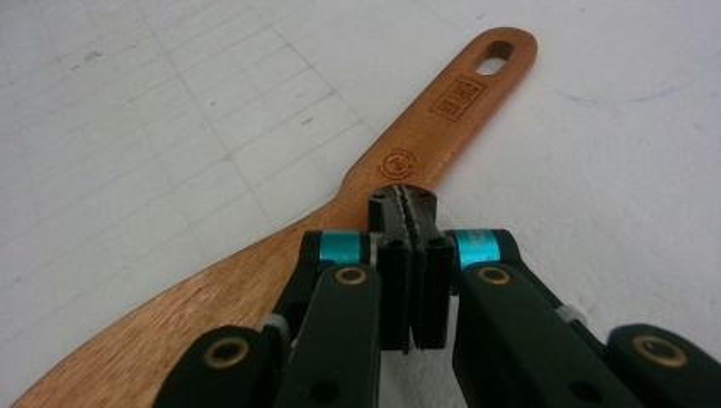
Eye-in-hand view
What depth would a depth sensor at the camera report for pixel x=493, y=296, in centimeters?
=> 6.0 centimeters
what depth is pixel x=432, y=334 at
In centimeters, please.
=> 7.4 centimeters
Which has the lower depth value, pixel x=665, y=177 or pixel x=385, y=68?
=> pixel x=665, y=177
